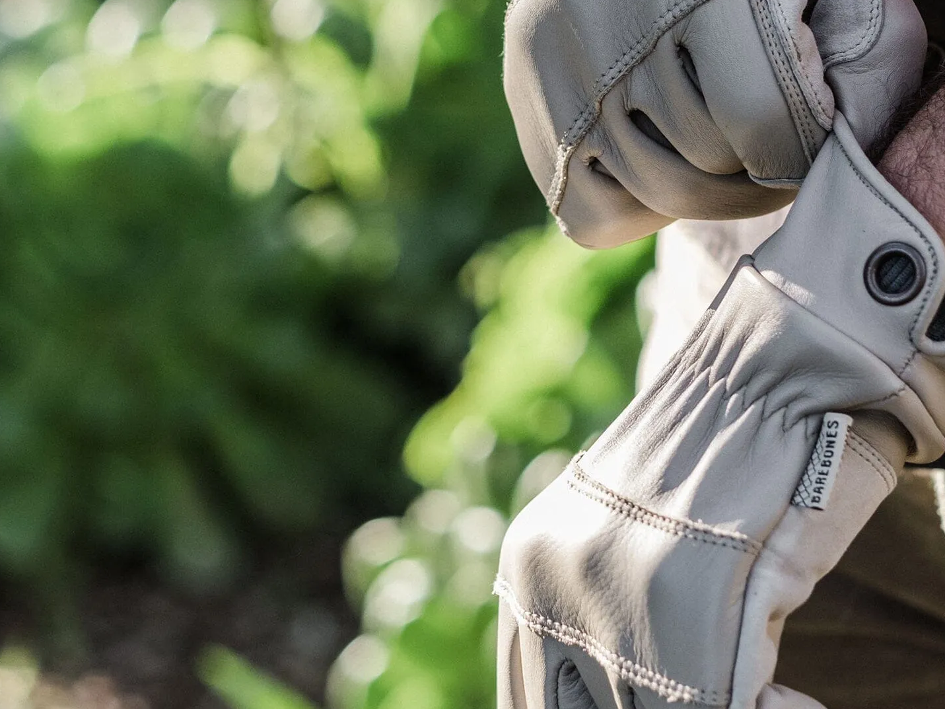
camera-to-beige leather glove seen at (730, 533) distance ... 77.5 cm
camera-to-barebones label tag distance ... 78.2 cm
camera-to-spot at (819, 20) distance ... 82.7 cm
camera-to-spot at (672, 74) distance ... 81.4 cm
